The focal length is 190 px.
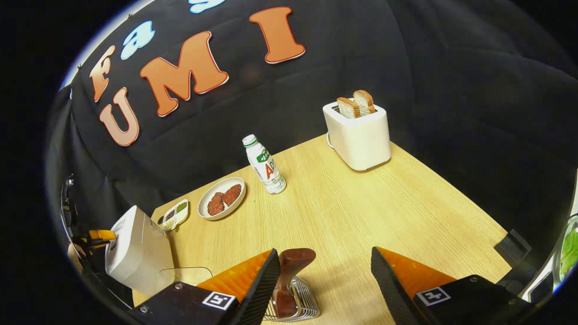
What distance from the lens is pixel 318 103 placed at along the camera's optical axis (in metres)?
0.744

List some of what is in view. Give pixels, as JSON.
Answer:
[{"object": "wooden spoon", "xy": [291, 274]}, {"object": "chopstick holder", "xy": [296, 306]}]

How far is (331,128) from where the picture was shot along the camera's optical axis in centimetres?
50.9

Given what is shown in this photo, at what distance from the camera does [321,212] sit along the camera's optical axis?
15.76 inches

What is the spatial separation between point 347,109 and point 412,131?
2.101 ft

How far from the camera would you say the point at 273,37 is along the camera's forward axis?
578 millimetres

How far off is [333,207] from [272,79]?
22.89 inches

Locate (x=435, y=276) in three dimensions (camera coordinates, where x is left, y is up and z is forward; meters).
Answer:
(-0.082, -0.077, 0.065)

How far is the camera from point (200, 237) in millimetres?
499

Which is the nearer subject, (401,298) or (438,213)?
(401,298)

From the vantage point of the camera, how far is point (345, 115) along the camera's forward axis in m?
0.448

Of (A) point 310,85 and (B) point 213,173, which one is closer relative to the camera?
(A) point 310,85

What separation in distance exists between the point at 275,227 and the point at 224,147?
1.688ft

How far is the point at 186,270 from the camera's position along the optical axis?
392mm

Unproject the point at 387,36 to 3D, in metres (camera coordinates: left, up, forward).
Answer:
(-0.394, 0.646, 0.568)

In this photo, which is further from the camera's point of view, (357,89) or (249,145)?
(357,89)

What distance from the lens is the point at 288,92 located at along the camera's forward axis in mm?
709

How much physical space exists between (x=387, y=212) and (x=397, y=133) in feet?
2.276
